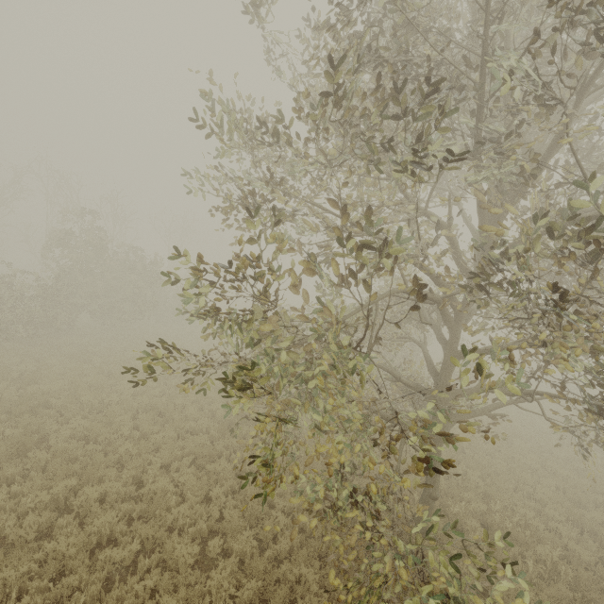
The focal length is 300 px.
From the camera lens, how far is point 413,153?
11.3 feet

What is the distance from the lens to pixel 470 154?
5.73 m

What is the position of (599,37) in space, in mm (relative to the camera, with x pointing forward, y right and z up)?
(3229, 3183, 2830)

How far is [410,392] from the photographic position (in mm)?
11625

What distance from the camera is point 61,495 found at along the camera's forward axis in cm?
740

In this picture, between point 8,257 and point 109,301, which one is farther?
point 8,257

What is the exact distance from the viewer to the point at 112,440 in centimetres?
988

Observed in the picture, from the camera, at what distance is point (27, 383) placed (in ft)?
41.6

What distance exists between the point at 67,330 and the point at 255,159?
19659 millimetres

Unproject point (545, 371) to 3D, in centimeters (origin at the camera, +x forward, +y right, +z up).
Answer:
(370, 299, -85)

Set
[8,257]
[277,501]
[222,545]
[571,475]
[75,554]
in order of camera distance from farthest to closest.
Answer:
[8,257] > [571,475] > [277,501] > [222,545] > [75,554]

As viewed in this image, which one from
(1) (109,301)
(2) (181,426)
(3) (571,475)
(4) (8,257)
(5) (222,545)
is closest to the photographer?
(5) (222,545)

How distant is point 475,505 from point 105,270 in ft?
69.6

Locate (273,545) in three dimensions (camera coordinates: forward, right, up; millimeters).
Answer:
(7285, -694, -5885)

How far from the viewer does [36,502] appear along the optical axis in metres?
7.13

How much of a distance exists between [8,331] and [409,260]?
1962cm

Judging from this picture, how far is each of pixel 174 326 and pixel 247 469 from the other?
17877 millimetres

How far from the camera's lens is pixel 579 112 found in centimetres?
699

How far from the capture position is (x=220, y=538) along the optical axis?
24.5 ft

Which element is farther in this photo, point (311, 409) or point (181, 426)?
point (181, 426)

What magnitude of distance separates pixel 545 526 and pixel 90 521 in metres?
13.4

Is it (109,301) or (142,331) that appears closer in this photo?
(109,301)
